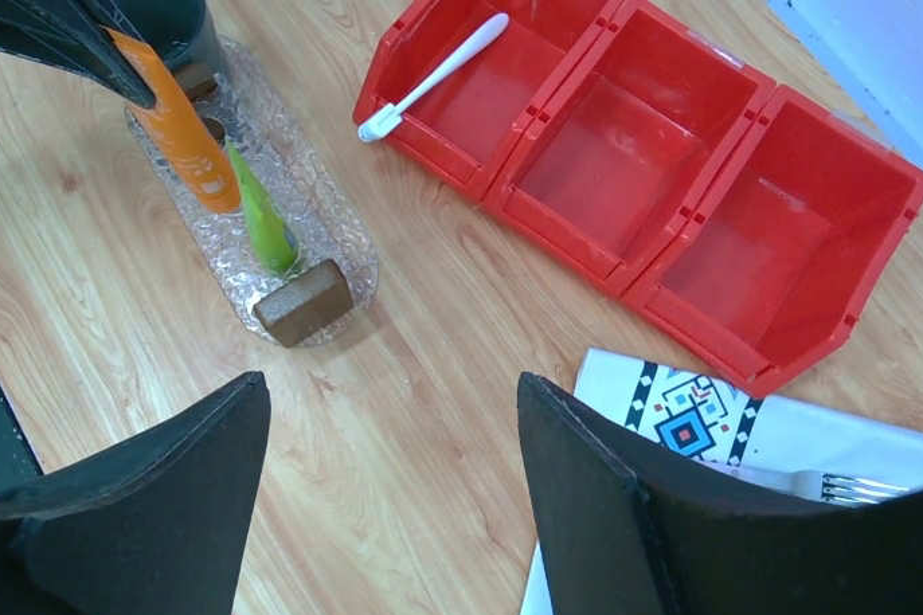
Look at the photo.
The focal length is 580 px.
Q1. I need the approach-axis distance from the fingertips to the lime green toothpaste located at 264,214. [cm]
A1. Approx. 15.8 centimeters

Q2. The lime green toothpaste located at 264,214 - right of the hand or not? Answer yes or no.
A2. No

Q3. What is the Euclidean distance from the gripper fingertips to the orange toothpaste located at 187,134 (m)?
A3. Approx. 0.199 meters

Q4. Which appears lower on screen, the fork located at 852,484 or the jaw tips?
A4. The fork located at 852,484

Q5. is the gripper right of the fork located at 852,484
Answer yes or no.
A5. No

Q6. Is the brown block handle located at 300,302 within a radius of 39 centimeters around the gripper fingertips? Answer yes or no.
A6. Yes

